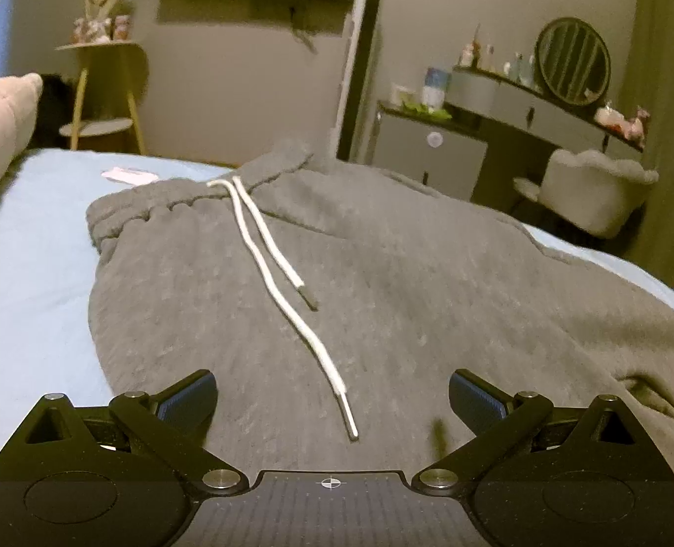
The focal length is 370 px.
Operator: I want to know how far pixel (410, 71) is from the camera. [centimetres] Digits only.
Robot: 139.6
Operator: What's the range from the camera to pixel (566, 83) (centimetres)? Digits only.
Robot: 131.1
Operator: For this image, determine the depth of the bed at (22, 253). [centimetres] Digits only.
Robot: 23.8
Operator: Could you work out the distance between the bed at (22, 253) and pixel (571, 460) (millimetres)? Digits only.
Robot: 375
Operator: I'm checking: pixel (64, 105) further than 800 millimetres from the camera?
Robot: yes
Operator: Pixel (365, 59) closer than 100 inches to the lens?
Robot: yes
